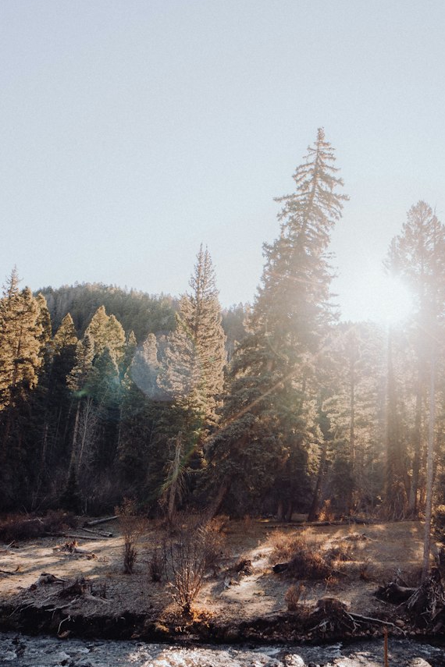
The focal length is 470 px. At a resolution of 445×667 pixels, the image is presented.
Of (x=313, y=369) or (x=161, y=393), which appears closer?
(x=313, y=369)

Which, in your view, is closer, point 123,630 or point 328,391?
point 123,630

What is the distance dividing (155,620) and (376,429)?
28.9 meters

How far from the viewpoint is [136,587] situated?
17067 millimetres

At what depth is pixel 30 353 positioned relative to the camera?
151 feet

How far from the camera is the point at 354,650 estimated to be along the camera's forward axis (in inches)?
500

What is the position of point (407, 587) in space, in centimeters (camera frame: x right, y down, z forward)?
(649, 889, 1610)

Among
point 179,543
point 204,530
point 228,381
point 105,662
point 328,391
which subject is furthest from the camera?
point 328,391

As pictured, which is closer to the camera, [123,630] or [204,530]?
[123,630]

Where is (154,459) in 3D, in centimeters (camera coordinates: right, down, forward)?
(-494, 950, 3574)

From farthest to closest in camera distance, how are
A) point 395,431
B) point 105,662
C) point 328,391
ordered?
1. point 328,391
2. point 395,431
3. point 105,662

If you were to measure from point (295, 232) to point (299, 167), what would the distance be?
141 inches

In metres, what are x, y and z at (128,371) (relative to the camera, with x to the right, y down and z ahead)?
(-10.51, 4.48, 54.52)

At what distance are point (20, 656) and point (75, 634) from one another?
1997 millimetres

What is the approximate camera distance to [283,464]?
33.1 metres

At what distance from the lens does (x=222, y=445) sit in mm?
25406

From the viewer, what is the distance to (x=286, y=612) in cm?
1484

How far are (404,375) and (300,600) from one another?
23163 millimetres

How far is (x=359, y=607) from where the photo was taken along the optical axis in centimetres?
1543

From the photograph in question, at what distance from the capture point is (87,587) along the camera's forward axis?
1645 cm

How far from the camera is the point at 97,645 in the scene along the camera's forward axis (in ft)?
41.3

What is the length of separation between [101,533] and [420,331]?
23.2 m

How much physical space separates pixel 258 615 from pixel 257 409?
11.2 metres
